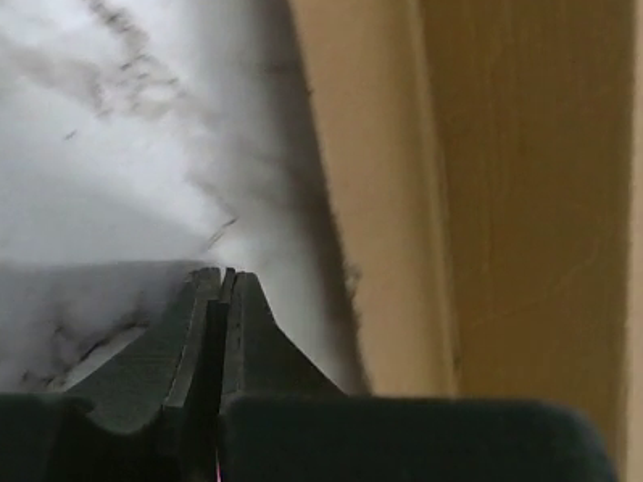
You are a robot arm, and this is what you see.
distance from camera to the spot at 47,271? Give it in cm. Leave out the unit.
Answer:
13
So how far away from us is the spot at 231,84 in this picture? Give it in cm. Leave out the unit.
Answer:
14
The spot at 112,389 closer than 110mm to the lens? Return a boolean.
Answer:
true
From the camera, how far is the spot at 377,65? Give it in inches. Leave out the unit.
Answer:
6
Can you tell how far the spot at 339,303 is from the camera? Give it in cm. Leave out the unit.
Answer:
18
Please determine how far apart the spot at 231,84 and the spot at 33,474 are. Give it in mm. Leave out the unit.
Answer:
118
